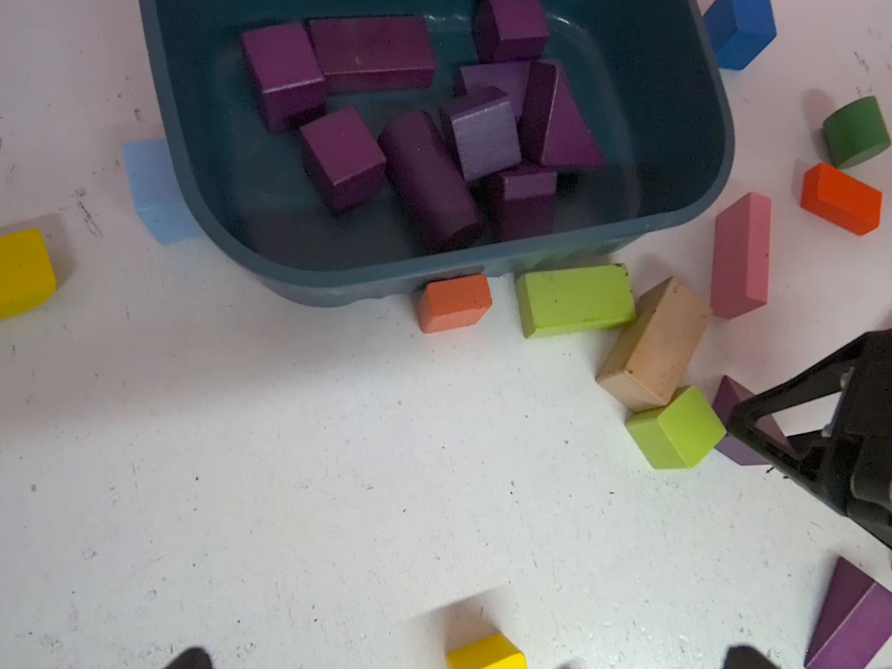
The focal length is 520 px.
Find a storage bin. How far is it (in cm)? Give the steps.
Location: (203, 49)
Edge pixels: (162, 117), (731, 117)
Apparent span = 731 - 162 = 569 px
Real span ≈ 24.2 cm
Distance = focal length * real span / apparent span = 520 * 24.2 / 569 = 22.1 cm
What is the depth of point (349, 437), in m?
0.243
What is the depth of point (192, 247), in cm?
23.8
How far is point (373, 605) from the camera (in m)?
0.234
